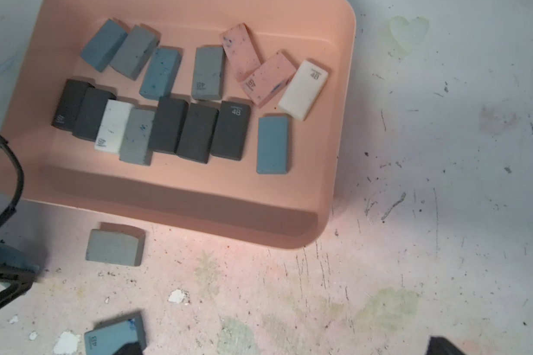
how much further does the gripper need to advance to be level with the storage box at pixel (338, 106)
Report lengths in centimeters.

17.3 centimeters.

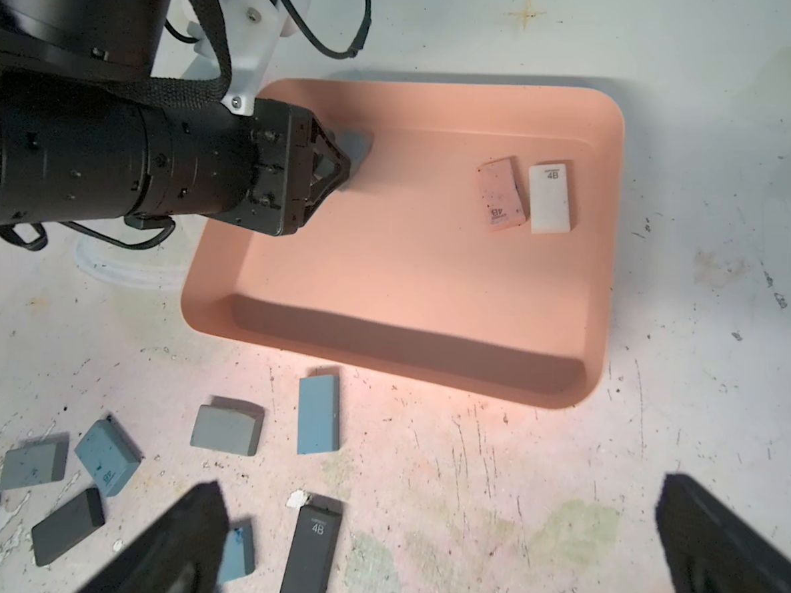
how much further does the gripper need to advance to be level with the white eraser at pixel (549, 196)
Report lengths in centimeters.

22.8 centimeters.

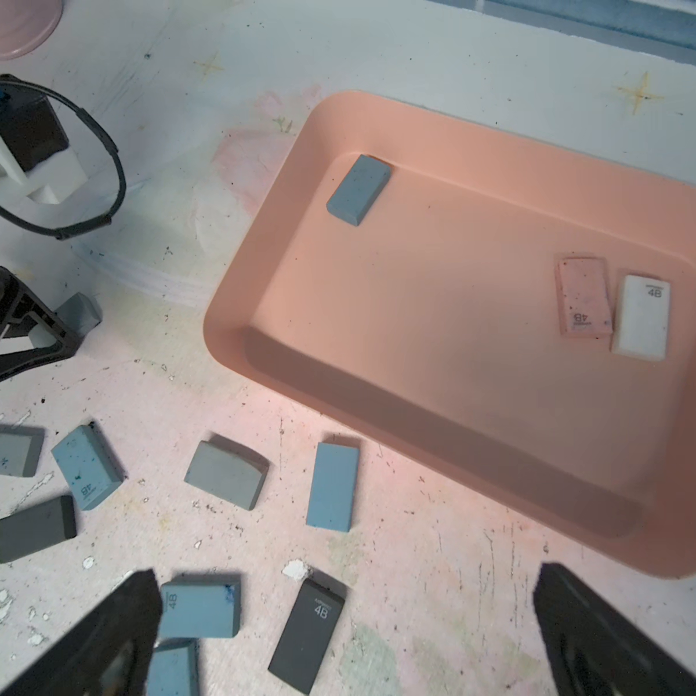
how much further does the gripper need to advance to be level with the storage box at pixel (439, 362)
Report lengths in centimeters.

15.7 centimeters.

